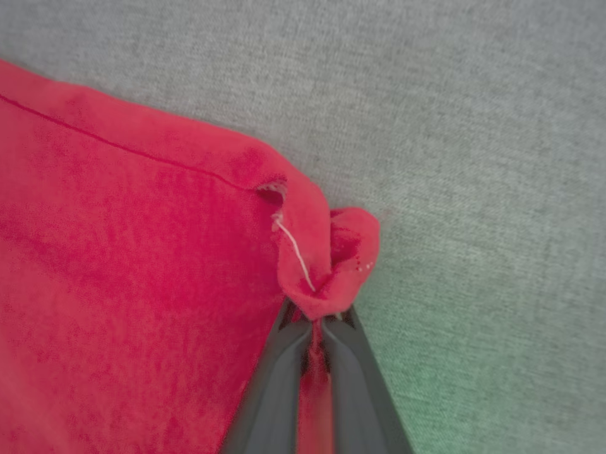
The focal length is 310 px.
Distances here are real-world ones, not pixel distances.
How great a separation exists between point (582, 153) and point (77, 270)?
0.179 meters

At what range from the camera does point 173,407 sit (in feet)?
0.334

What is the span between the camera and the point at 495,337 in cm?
10.1

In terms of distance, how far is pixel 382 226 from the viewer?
10.4 cm

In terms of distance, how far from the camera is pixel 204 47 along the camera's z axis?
112mm

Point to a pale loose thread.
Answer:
(303,266)

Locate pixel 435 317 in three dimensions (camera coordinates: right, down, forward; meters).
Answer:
(0.044, 0.030, 0.102)

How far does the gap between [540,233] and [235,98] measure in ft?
0.377

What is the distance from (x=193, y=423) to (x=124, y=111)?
0.344ft

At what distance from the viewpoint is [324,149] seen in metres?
0.107

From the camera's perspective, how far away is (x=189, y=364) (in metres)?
0.102

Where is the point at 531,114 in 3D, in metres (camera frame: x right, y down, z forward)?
(0.081, -0.040, 0.107)

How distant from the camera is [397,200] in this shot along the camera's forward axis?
4.12 inches

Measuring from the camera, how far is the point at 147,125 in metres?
0.102

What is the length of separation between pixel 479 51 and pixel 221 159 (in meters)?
0.100
